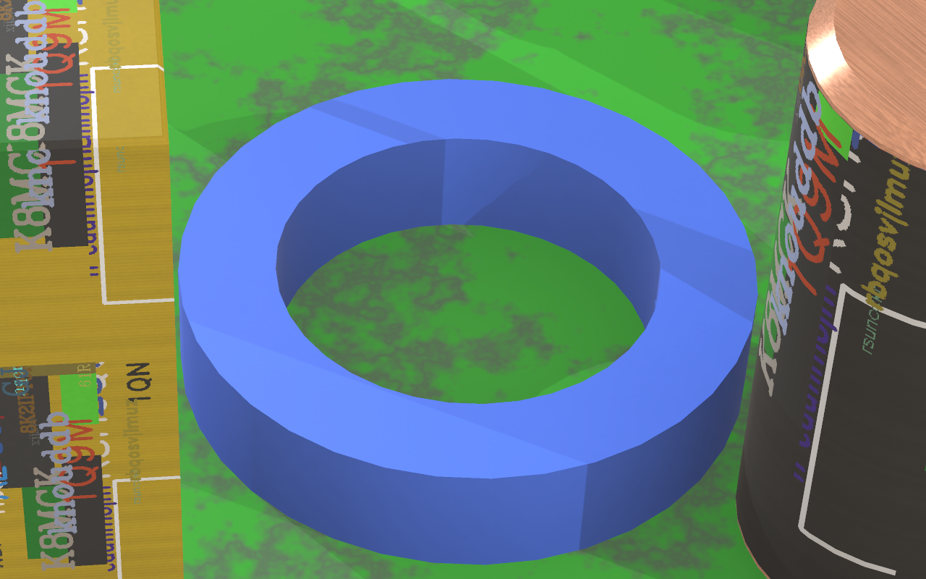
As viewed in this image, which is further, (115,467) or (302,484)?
(302,484)

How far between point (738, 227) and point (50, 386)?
221 millimetres

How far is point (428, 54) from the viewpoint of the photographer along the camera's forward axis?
2.245 ft

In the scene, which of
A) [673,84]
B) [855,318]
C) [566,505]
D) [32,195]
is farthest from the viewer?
[673,84]

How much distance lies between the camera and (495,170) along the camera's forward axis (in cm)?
63.3

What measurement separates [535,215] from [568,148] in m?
0.019

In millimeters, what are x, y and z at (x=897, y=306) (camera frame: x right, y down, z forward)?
(72, 3, 505)

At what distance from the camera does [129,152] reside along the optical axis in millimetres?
394

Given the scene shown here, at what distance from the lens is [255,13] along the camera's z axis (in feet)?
2.271

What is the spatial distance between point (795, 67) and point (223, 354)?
0.173 meters

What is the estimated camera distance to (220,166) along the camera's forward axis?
0.654 meters

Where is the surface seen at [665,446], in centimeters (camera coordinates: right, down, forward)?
(3.8, 2.9, 57.3)

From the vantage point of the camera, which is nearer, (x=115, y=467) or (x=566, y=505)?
(x=115, y=467)

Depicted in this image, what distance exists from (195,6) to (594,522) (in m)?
0.182

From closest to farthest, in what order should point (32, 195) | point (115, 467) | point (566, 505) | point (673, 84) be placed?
point (32, 195) < point (115, 467) < point (566, 505) < point (673, 84)

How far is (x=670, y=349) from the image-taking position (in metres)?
0.585

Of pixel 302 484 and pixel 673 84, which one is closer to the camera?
pixel 302 484

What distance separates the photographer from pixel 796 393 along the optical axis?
0.537 meters

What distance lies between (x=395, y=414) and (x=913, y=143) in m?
0.128

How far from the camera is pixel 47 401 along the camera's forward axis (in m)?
0.424

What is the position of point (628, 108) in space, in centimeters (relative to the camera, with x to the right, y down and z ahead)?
(3.7, -4.0, 67.4)

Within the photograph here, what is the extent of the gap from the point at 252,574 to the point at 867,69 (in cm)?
15.8

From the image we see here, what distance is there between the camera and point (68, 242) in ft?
1.326
